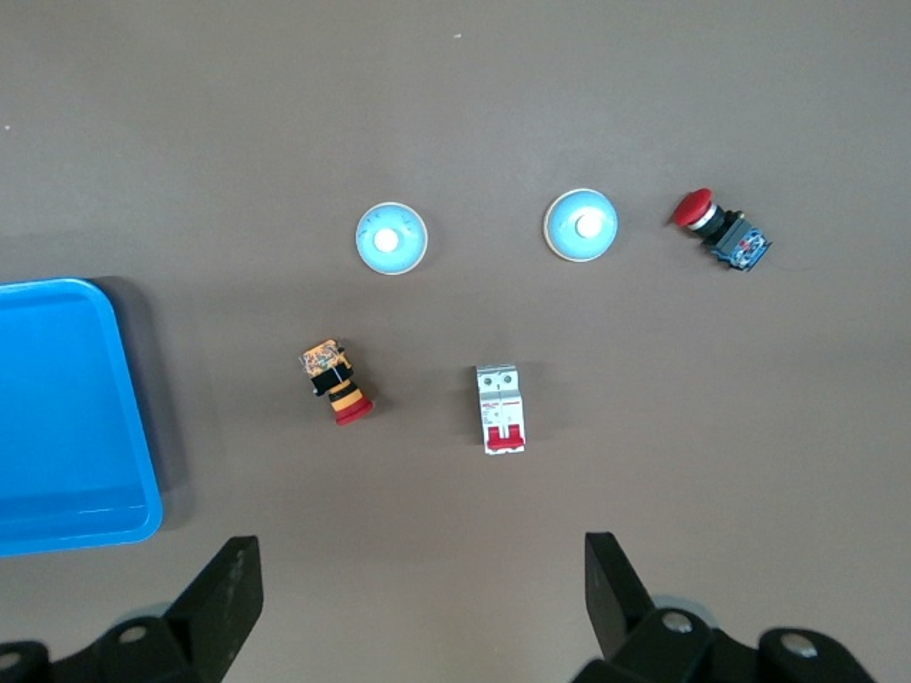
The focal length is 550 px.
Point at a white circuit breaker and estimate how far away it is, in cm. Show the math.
Position in the image: (498, 380)
Edge pixels: (497, 365), (506, 452)
Span in pixels = √((506 − 497)² + (452 − 365)²) = 87 px
Physical span ≈ 7.6 cm
Depth = focal length × physical span / span in pixels = 550 × 7.6 / 87 = 48.0 cm
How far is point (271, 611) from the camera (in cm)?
59.1
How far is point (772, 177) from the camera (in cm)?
48.9
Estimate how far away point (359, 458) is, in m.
0.551
